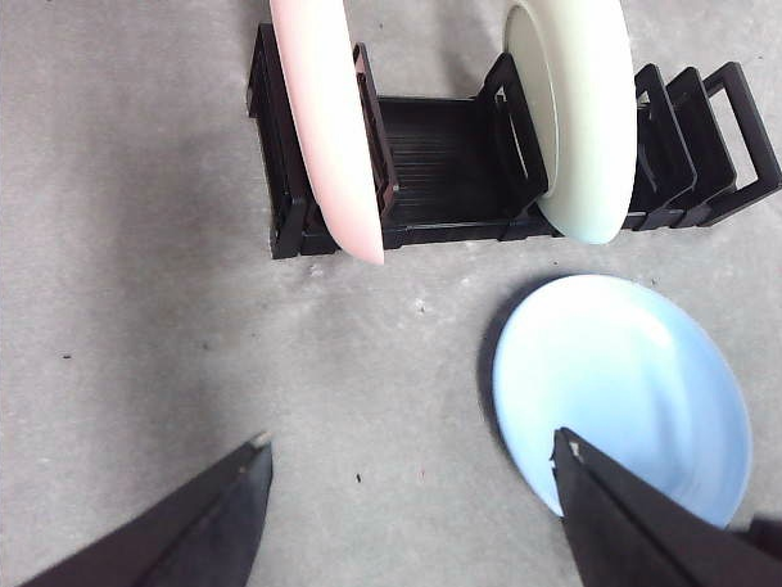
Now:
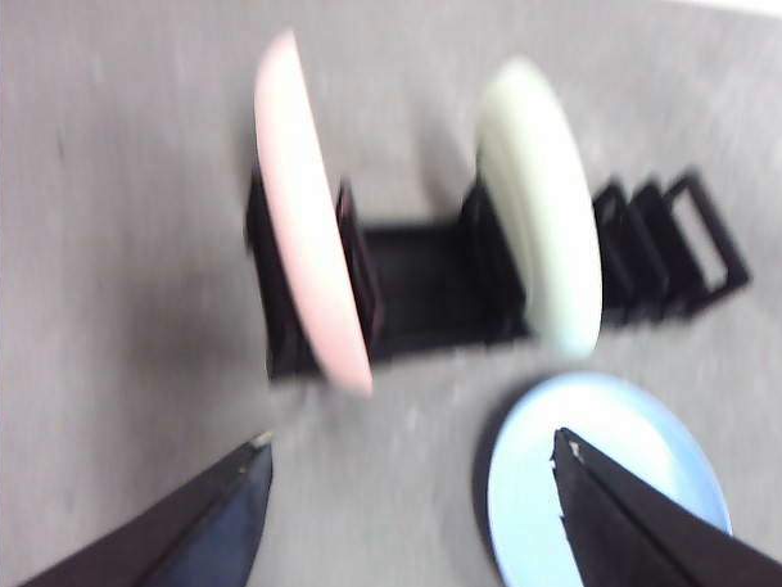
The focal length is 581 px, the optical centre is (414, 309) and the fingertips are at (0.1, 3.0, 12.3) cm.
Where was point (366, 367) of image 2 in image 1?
[380, 254]
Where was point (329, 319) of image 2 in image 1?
[346, 202]
